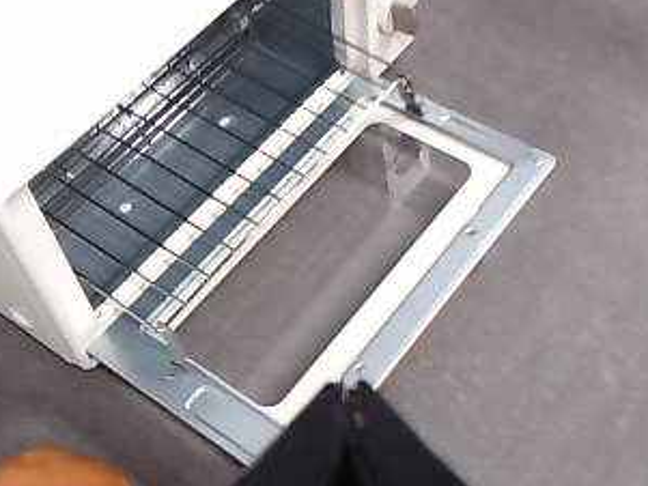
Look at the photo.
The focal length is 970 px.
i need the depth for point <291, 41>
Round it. 29 inches
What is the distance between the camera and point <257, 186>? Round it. 26 inches
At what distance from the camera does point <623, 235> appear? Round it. 26 inches
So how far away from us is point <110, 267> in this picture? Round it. 26 inches
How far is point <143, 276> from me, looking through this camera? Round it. 25 inches
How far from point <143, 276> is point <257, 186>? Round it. 4 inches
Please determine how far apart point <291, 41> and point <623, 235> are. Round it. 11 inches
